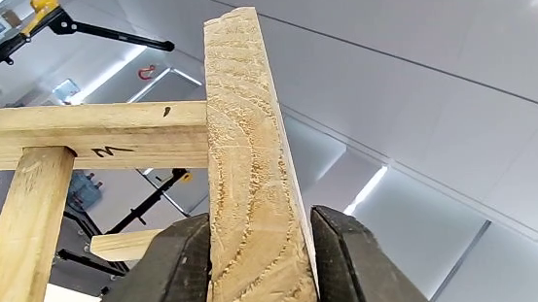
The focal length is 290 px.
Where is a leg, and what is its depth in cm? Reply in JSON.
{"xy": [77, 134], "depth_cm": 15.5}
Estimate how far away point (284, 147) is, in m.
0.102
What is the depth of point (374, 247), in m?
0.068
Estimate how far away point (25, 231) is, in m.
0.142
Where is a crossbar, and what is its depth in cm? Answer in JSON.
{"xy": [17, 242], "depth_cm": 14.0}
